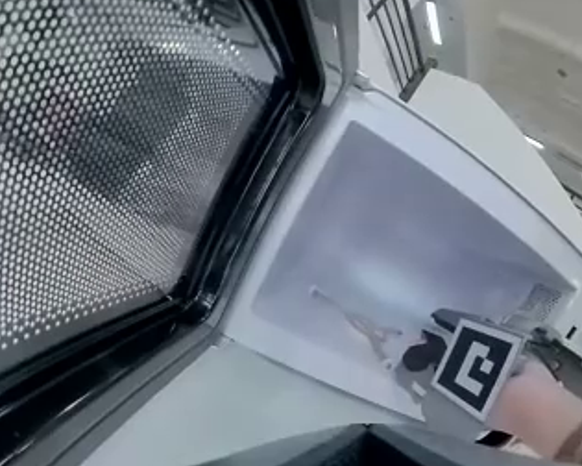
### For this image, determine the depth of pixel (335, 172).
0.219 m

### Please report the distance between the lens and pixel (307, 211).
0.223 m

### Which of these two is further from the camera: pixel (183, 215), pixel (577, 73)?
pixel (577, 73)

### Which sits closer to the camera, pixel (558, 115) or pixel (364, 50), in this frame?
pixel (364, 50)

